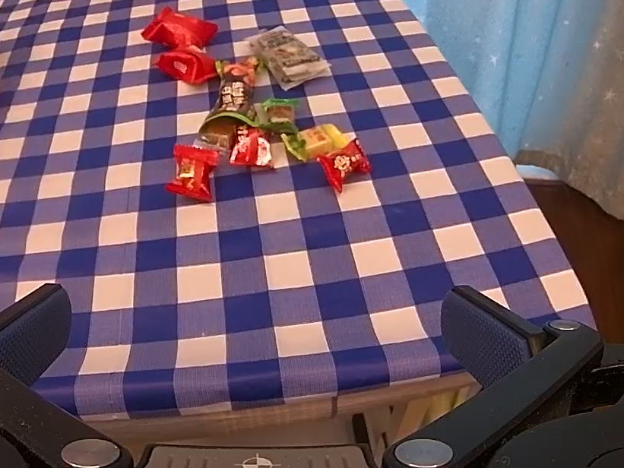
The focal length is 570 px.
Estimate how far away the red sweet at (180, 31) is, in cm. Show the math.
Real size ≈ 6.2 cm
Endpoints: (151, 21), (208, 42)
Size in pixels = sqrt((208 - 151)^2 + (42 - 21)^2) = 61 px
Distance = focal length * real size / size in pixels = 570 * 6.2 / 61 = 57.9 cm
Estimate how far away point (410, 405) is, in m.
0.29
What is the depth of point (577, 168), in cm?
129.9
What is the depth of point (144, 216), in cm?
39.8
